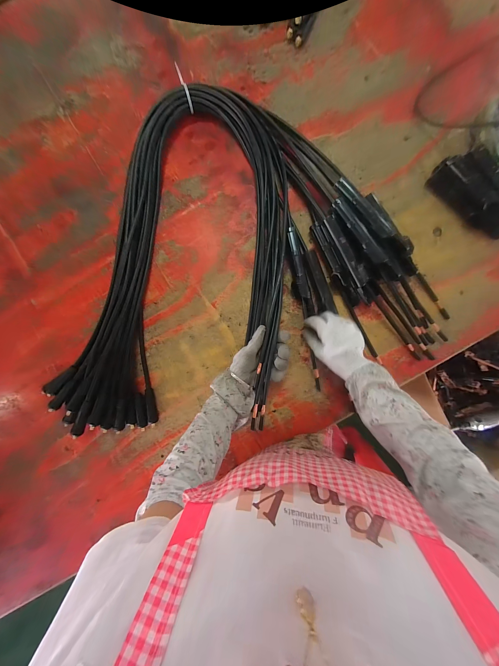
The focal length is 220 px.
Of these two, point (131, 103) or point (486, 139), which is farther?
point (131, 103)

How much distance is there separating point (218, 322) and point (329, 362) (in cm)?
24.3

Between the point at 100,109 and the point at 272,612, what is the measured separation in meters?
0.840

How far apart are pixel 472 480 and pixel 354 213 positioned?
44.4cm

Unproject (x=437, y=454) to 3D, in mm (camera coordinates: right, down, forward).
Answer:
(240, 155, 281)

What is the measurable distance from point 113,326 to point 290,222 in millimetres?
432

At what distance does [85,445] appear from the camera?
488 millimetres

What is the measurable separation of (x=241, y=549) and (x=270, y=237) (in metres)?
0.479

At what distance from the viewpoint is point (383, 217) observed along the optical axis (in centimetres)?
43.8

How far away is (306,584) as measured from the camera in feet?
0.510

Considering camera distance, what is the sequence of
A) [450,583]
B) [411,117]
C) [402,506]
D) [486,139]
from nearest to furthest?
1. [450,583]
2. [402,506]
3. [486,139]
4. [411,117]

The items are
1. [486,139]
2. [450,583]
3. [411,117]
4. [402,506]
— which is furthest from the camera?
[411,117]

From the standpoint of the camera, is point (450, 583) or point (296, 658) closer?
point (296, 658)

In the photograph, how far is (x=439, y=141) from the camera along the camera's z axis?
0.474 metres

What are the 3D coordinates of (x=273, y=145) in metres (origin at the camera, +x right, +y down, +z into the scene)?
(0.050, -0.395, 0.465)

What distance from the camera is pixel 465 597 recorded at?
151mm

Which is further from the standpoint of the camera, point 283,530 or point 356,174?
point 356,174

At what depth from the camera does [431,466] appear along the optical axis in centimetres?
28.3

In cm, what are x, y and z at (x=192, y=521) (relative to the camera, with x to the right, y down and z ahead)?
(-5.3, 17.4, 20.4)

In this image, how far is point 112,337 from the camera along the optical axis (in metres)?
0.451

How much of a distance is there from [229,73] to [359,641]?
853mm

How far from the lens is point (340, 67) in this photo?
1.601ft

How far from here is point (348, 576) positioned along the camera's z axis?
15.8 cm
